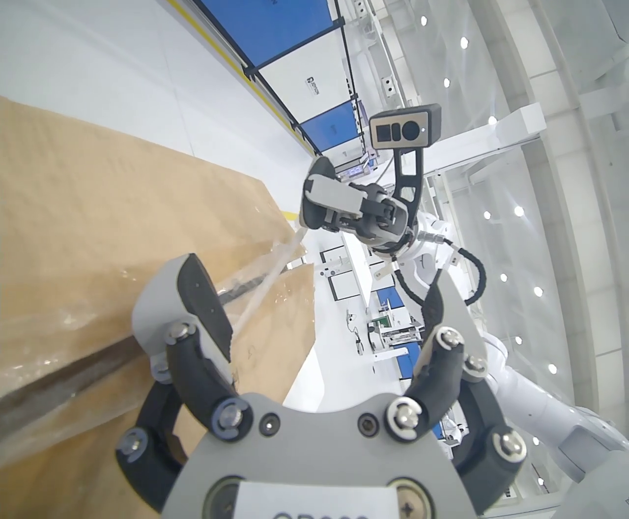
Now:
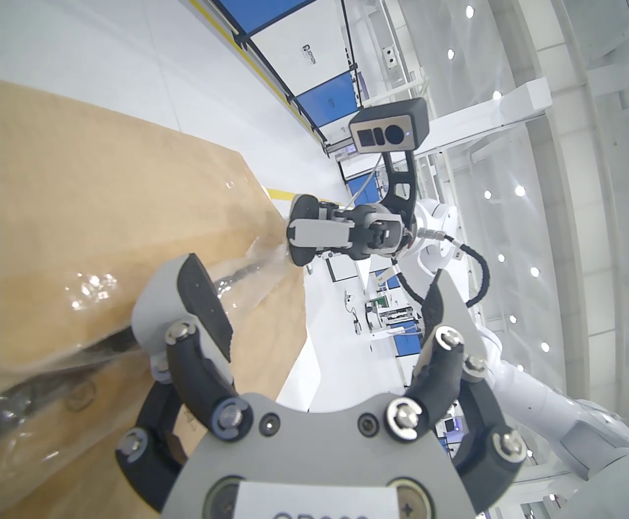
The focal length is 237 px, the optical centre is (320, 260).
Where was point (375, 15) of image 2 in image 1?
[374, 48]
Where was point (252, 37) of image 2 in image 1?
[260, 70]
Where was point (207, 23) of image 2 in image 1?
[219, 58]
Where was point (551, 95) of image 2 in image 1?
[544, 119]
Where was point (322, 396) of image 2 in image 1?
hidden
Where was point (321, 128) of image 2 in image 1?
[324, 152]
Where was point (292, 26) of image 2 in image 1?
[297, 60]
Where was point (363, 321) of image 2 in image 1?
[365, 341]
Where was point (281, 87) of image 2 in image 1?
[286, 115]
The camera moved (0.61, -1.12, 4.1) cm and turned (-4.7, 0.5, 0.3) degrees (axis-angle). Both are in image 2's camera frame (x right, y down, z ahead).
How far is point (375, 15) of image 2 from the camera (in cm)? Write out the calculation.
Same point in image 1: (374, 48)
Lens distortion: too large to triangulate
Depth ~ 457.9 cm
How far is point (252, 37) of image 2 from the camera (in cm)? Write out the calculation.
Same point in image 1: (260, 70)
Lens distortion: too large to triangulate
Depth ~ 228.1 cm
